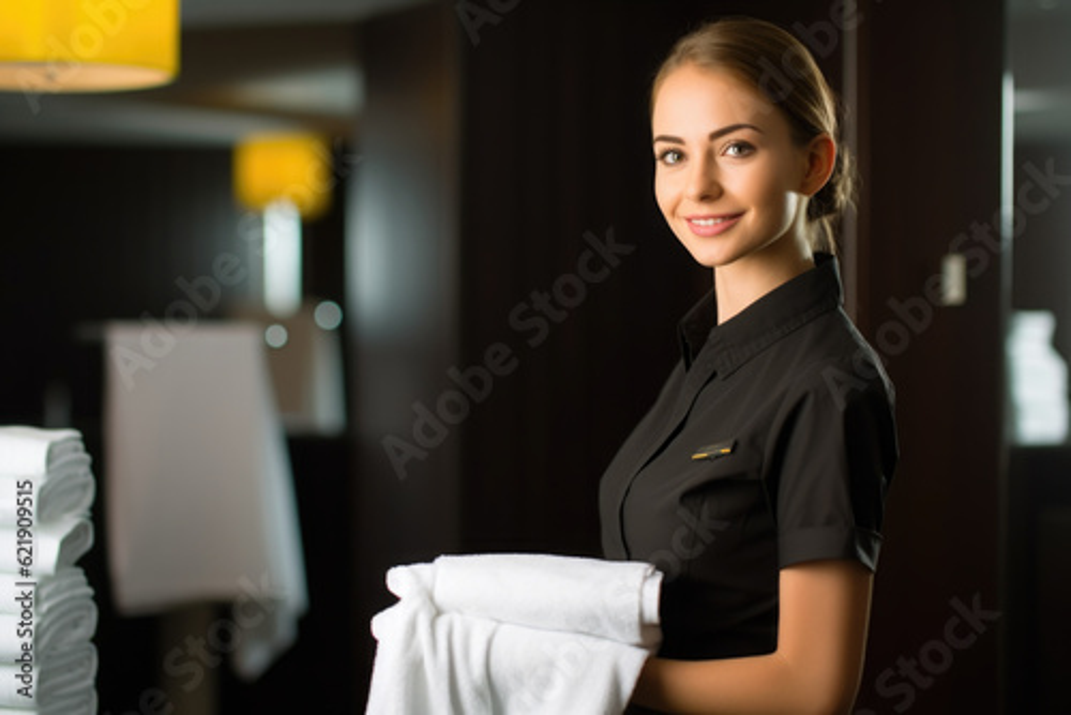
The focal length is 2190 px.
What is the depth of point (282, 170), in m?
5.742
